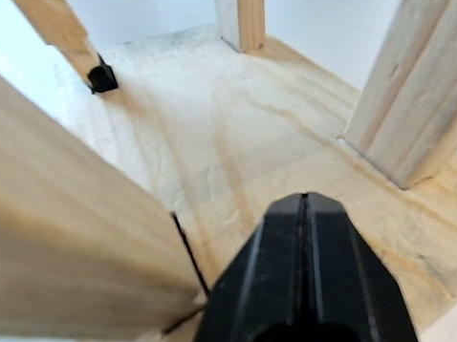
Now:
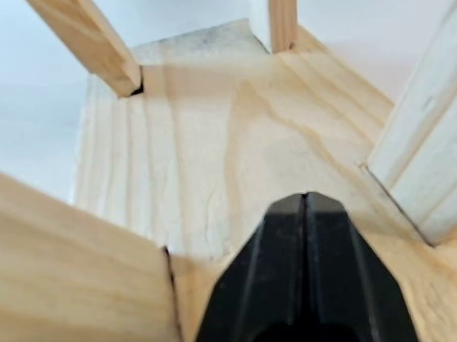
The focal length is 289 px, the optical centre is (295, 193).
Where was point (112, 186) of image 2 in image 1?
[271, 64]
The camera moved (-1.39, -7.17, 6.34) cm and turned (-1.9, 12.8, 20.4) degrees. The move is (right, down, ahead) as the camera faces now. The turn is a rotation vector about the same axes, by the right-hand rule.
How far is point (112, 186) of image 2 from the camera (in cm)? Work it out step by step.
In image 1: (271, 64)
Lens distortion: small
Without the rotation = (271, 64) rotated by (1.9, -12.8, -20.4) degrees = (154, 74)
Disparity in y = 74 - 186 = -112 px
Pixels from centre = 74 - 193 = -119 px
Depth = (focal length * move down - pixels from centre * move ahead) / disparity = (289 * (-7.17) - (-119) * 6.34) / (-112) = (-2072.13 - (-754.46)) / (-112) = -1317.67 / (-112) = 11.8 cm
